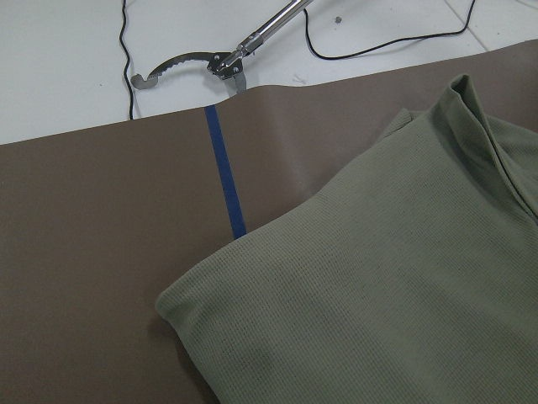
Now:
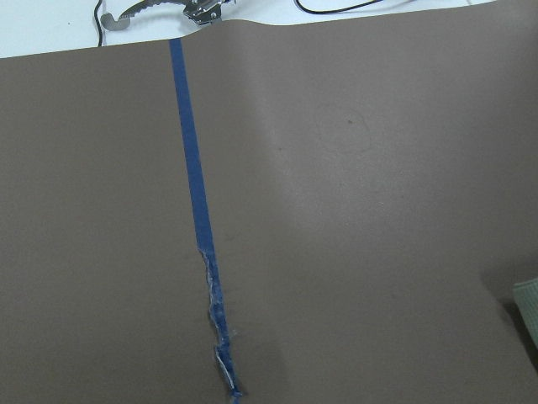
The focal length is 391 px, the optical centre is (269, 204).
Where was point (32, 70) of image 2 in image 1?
[82, 145]
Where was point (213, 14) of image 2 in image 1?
[236, 69]
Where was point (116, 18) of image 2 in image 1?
[145, 78]
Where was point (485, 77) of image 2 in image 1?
[502, 124]
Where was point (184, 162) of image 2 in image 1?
[229, 227]
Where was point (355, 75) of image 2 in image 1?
[379, 131]
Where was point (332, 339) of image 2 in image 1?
[383, 394]
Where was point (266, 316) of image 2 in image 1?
[319, 374]
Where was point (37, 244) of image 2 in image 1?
[103, 314]
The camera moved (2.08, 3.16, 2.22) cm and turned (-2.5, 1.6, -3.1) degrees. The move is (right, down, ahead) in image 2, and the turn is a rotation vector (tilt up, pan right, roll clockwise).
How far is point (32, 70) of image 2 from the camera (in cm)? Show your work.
In image 1: (82, 145)
Lens distortion: small
With the camera's turn undone = (82, 145) rotated by (2.5, -1.6, 3.1) degrees = (71, 116)
Disparity in y = 116 - 70 = 46 px
Pixels from centre = 116 - 204 = -88 px
Depth = (focal length * move down - pixels from centre * move ahead) / disparity = (391 * 3.16 - (-88) * 2.22) / 46 = (1235.56 - (-195.36)) / 46 = 1430.92 / 46 = 31.1 cm
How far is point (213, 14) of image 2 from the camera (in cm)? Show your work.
In image 1: (236, 69)
Lens distortion: small
With the camera's turn undone = (236, 69) rotated by (2.5, -1.6, 3.1) degrees = (232, 47)
Disparity in y = 47 - 14 = 33 px
Pixels from centre = 47 - 204 = -157 px
Depth = (focal length * move down - pixels from centre * move ahead) / disparity = (391 * 3.16 - (-157) * 2.22) / 33 = (1235.56 - (-348.54)) / 33 = 1584.1 / 33 = 48.0 cm
